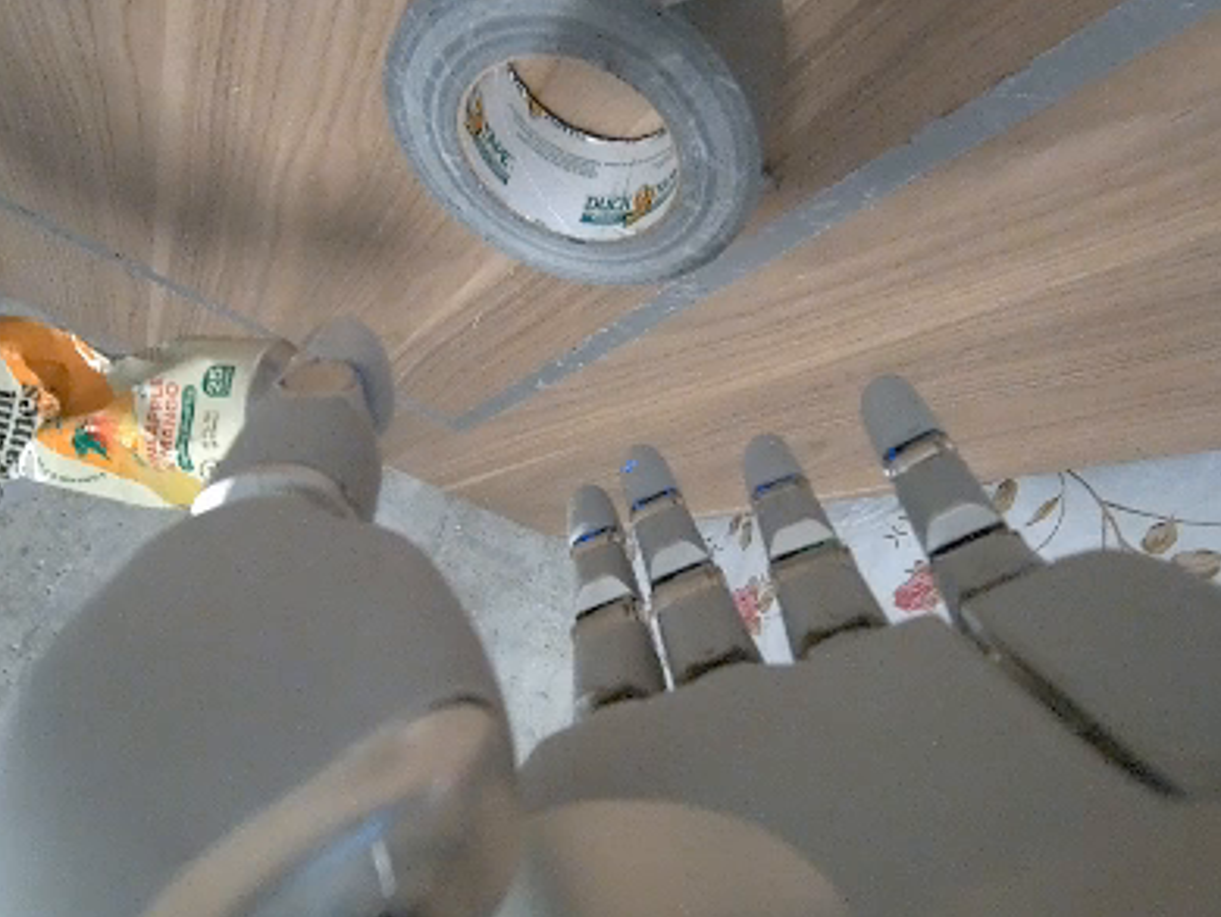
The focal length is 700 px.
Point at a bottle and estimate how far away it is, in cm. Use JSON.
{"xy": [42, 411], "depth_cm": 27.1}
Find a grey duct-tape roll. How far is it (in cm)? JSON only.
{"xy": [615, 208], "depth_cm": 27.4}
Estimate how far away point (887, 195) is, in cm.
27.9
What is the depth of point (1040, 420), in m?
0.391
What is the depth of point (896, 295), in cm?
33.0
